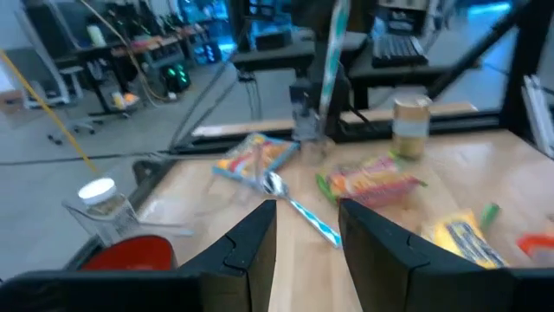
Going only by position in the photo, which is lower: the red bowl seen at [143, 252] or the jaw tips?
the red bowl seen at [143, 252]
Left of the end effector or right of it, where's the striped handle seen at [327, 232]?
right
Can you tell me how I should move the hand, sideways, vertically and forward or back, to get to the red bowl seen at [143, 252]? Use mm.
left: 177 / down: 168 / forward: 184
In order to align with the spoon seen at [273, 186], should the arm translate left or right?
left
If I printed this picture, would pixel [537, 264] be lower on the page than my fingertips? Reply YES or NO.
YES
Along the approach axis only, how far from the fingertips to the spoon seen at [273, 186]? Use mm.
342
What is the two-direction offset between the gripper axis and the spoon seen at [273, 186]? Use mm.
left: 21 / down: 155
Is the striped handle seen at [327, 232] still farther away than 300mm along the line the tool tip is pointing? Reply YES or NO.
NO
